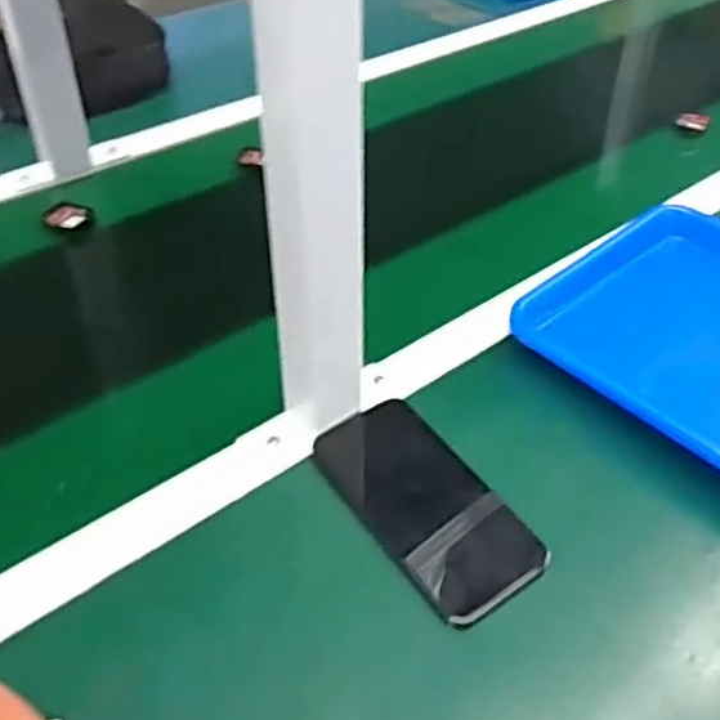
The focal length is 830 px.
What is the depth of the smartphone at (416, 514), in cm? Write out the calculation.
Edges: (352, 417), (507, 600)
Actual span across the line of sight ≈ 15.4 cm
Span in the image = √((507 − 352)² + (600 − 417)²) = 240 px
Distance from the camera = focal length × actual span ÷ span in the image = 830 × 15.4 ÷ 240 = 53.3 cm
